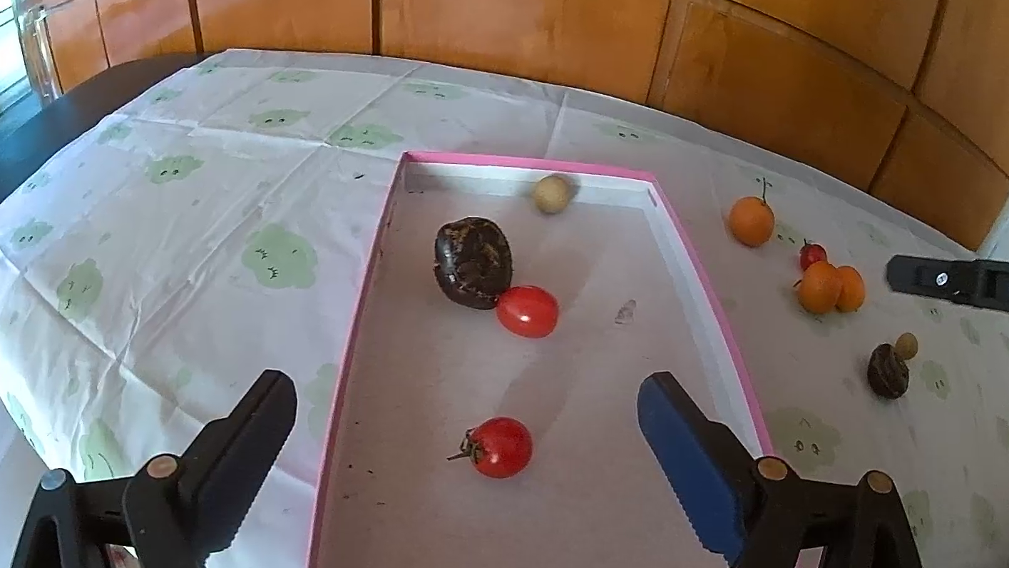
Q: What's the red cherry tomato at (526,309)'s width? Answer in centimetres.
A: 3.1 cm, roughly.
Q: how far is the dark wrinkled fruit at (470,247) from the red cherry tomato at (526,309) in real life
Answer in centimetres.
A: 4.1 cm or so.
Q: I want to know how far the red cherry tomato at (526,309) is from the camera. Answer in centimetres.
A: The camera is 21.0 cm from the red cherry tomato at (526,309).
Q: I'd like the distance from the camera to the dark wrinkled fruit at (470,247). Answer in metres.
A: 0.220 m, roughly.
